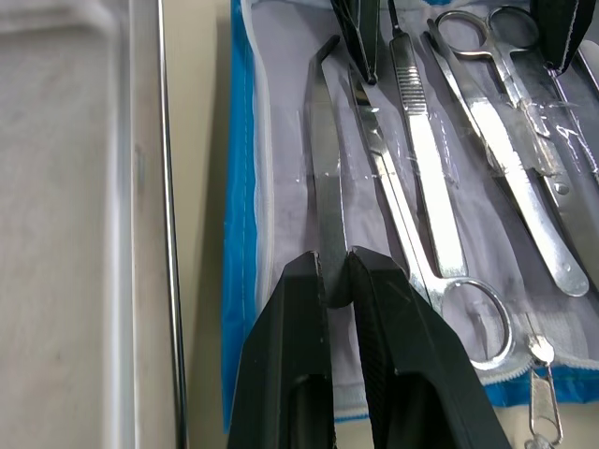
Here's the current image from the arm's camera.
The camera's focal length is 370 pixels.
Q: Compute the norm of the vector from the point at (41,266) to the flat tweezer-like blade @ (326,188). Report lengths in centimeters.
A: 10.2 centimeters
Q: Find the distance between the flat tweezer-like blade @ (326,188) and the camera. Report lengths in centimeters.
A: 11.9 centimeters
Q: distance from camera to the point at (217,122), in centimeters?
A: 14.8 centimeters
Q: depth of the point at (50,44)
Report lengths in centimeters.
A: 16.5 centimeters
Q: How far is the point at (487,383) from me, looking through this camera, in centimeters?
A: 10.0 centimeters
